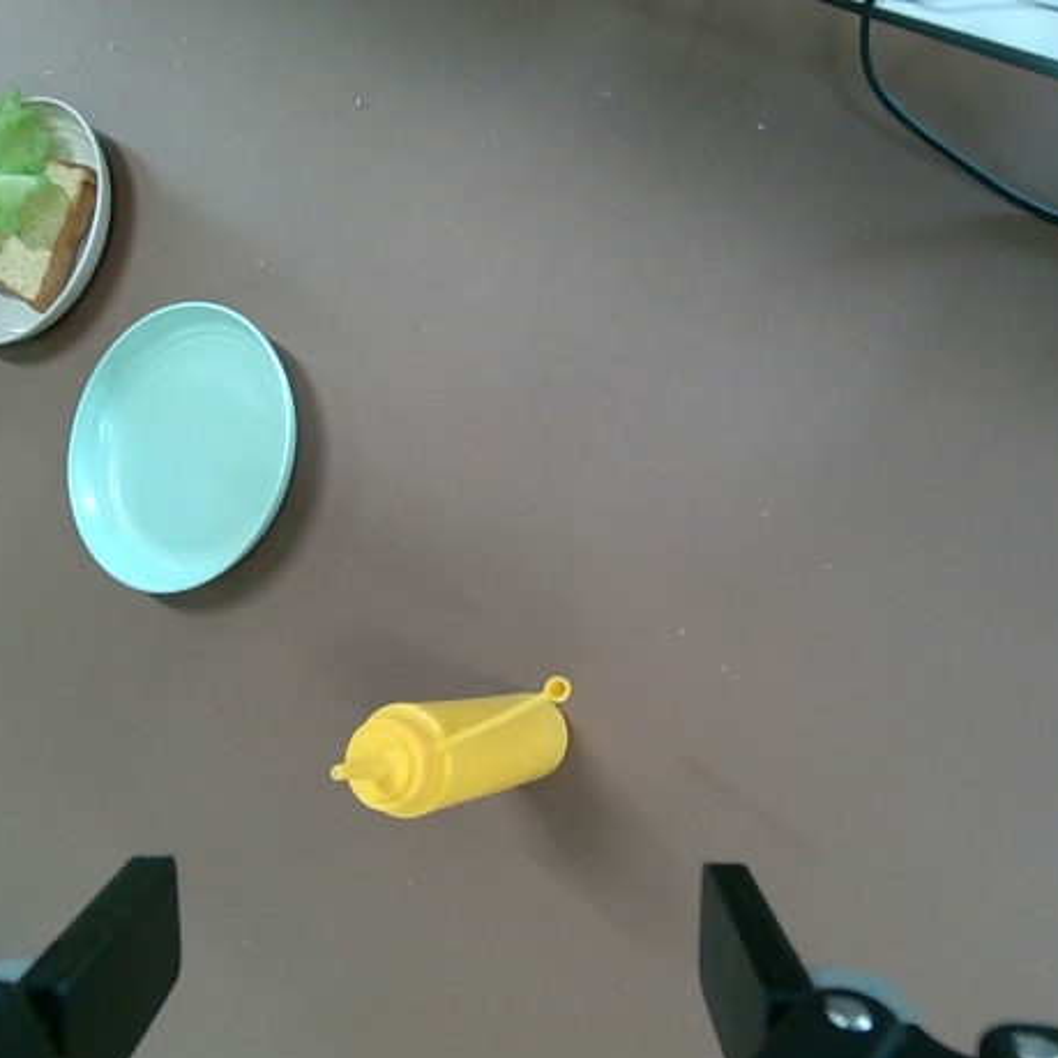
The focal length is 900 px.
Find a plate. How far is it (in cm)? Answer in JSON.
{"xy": [180, 466], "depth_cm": 61.7}
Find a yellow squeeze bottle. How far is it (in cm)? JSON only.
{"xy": [420, 759], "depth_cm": 35.6}
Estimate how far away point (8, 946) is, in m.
0.65
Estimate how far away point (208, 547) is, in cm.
59.7
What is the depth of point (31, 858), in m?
0.65
